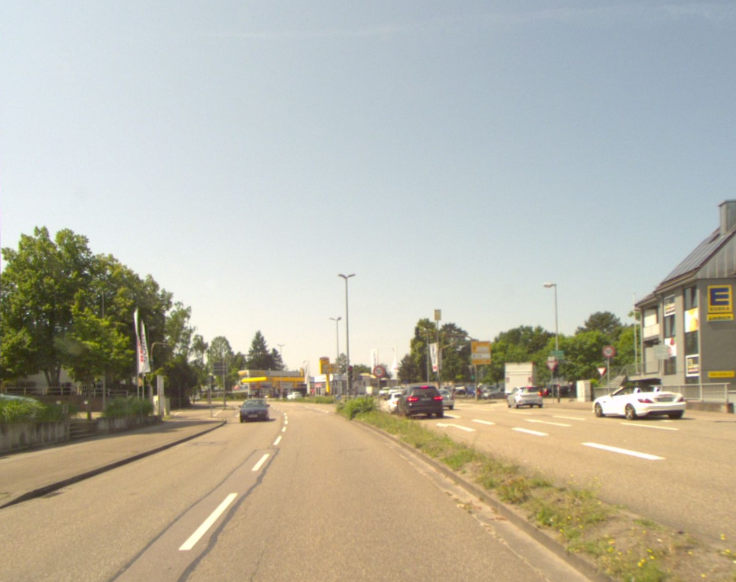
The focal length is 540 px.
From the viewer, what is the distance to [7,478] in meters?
10.4

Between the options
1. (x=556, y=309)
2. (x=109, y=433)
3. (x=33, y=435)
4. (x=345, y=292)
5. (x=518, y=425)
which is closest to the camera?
(x=33, y=435)

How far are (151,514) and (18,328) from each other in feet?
204

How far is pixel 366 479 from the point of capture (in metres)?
9.75

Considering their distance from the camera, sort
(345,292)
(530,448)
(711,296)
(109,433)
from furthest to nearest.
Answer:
(345,292), (711,296), (109,433), (530,448)

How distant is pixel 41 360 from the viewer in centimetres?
5671

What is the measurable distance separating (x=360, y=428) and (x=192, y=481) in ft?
41.9

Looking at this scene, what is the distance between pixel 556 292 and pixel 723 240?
13.3 metres

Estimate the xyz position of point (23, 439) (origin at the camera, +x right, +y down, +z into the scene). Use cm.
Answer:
(-1067, 453, 1548)

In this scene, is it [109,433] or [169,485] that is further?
[109,433]

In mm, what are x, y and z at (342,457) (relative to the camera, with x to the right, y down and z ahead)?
(-702, 4265, 13289)

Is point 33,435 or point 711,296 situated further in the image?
point 711,296

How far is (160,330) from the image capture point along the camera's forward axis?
216ft

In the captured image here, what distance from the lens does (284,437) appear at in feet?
65.5

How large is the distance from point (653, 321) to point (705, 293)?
12.0 metres

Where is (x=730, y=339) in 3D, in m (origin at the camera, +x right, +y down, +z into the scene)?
(22.53, 3.35, 35.11)

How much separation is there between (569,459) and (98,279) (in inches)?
2496

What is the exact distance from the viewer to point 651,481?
26.2ft

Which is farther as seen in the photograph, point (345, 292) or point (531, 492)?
point (345, 292)

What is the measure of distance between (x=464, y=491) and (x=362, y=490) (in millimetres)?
1752

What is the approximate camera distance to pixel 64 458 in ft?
45.2

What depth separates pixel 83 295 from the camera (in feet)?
194

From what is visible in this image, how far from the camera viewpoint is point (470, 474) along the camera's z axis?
28.6ft
